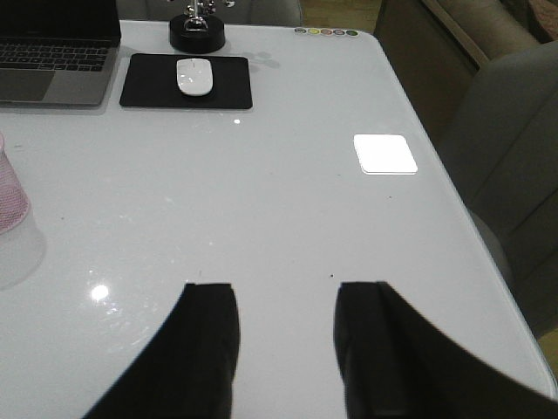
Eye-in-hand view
<question>Depth-wise, which is further back, pixel (487, 127) or pixel (429, 74)?</question>
<answer>Pixel (429, 74)</answer>
<question>Depth-wise, which is further back, pixel (27, 17) or pixel (295, 319)?</question>
<answer>Pixel (27, 17)</answer>
<question>Depth-wise, which is further back, pixel (59, 299) or pixel (437, 388)?</question>
<answer>Pixel (59, 299)</answer>
<question>How far does pixel (93, 288) lie from the point of view of this shot? Roughly is fine. Write numbers in words.</question>
<answer>Forty-six centimetres</answer>
<question>Give the 3D distance separating pixel (93, 288) and pixel (437, 388). Roughly is fine. Write numbers in words.</question>
<answer>Forty-five centimetres</answer>
